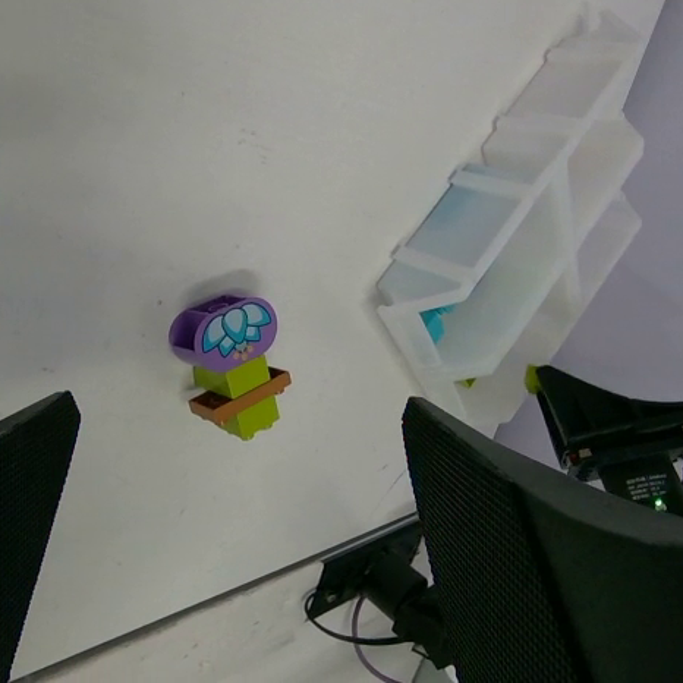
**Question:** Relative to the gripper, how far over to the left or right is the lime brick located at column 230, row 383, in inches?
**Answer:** left by 0.6 inches

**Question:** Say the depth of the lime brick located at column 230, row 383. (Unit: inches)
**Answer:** 14.2 inches

